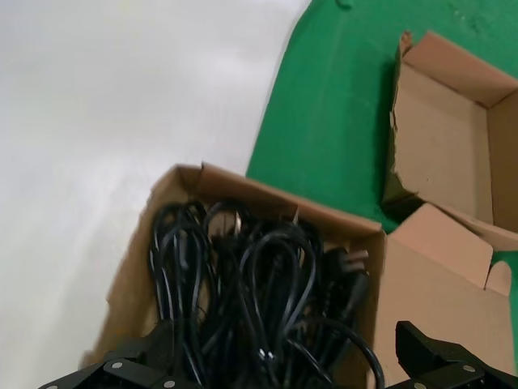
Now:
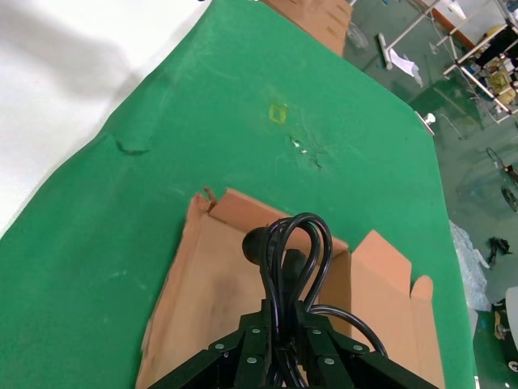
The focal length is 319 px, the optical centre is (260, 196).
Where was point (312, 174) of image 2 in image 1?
[472, 37]
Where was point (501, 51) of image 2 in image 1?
out of view
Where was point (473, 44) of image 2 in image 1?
out of view
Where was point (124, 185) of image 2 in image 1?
[341, 35]
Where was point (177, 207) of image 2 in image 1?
[377, 54]
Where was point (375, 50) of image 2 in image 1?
out of view
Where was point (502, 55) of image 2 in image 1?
out of view
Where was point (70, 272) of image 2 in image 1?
[323, 89]
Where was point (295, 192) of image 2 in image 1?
hidden
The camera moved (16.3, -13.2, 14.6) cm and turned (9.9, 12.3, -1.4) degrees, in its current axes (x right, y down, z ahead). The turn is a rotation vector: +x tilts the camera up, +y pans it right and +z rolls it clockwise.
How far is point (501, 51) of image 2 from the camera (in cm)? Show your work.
Same point in image 1: out of view, so can't triangulate
Estimated depth: about 379.4 cm
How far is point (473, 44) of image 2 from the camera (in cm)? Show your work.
Same point in image 1: out of view, so can't triangulate
Estimated depth: about 464.5 cm
